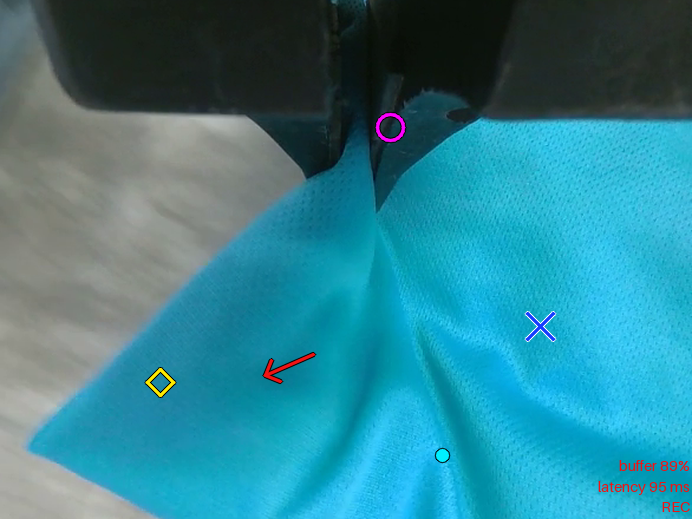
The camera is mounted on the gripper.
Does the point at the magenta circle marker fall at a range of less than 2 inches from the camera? No
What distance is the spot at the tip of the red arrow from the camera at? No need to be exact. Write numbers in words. Six inches
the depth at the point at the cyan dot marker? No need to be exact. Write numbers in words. Six inches
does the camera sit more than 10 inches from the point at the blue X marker No
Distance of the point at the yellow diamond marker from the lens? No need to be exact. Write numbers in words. Six inches
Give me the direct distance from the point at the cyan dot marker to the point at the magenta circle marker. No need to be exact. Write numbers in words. Four inches
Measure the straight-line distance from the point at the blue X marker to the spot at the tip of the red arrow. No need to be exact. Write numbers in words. Four inches
